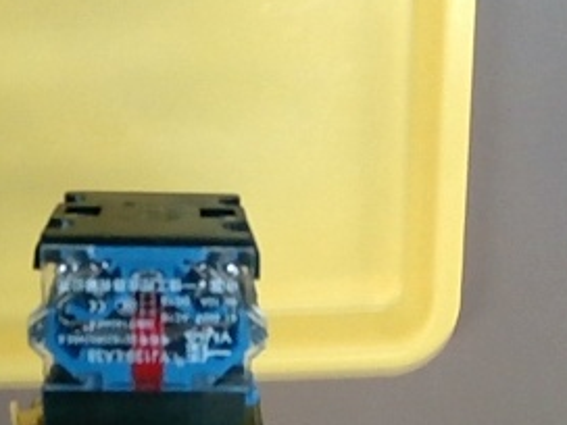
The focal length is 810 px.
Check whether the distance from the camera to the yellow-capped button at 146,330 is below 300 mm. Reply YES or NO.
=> YES
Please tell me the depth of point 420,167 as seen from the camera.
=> Estimated at 428 mm.
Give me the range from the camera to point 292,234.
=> 446 mm or so.
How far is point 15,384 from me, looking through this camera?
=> Approximately 464 mm.
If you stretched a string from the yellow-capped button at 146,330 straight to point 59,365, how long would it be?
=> Close to 15 mm.
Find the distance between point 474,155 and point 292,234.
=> Straight line: 105 mm.
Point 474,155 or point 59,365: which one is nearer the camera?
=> Point 59,365.
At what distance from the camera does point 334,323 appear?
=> I'd say 459 mm.
